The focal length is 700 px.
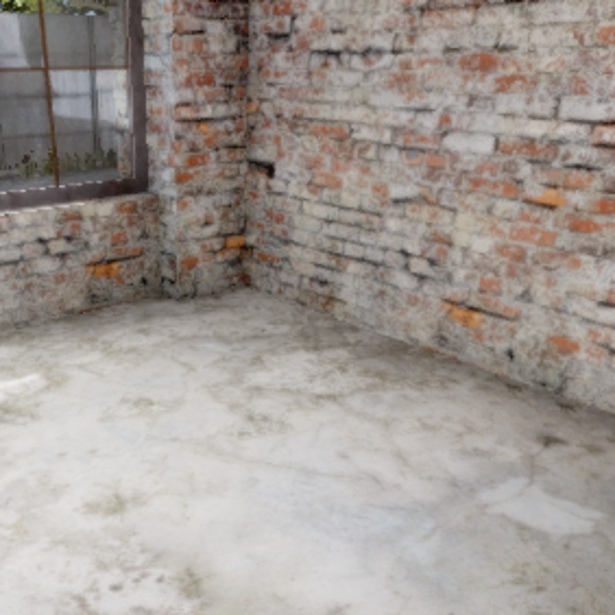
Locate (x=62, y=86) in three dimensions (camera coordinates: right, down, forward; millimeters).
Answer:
(-6662, -5796, 19175)

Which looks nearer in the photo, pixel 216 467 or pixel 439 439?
pixel 216 467

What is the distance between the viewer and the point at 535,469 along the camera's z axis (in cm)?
300

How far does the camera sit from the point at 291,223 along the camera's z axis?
15.9ft

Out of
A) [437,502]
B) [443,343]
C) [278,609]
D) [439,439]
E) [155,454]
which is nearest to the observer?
[278,609]

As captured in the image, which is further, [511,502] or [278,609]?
[511,502]

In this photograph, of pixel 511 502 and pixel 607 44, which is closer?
pixel 511 502

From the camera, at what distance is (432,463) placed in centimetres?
299

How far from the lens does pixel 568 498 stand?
280 centimetres

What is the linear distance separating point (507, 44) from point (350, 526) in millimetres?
2413

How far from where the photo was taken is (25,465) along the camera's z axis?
272cm

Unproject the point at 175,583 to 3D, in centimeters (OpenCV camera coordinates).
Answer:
(-42, 89, 211)

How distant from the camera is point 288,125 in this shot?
15.5 ft

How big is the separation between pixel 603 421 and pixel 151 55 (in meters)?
3.36

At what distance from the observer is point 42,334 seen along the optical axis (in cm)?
417

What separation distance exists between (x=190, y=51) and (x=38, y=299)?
179 centimetres

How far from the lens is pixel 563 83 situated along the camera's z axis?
3.53 metres

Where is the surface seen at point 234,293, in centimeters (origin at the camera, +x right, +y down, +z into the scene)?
(-55, -8, 515)

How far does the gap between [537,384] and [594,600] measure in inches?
66.3

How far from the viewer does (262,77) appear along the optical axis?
15.8ft

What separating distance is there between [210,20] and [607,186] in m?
2.54

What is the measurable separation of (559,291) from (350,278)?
4.32 feet

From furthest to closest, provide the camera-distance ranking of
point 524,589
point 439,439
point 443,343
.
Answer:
point 443,343 > point 439,439 > point 524,589
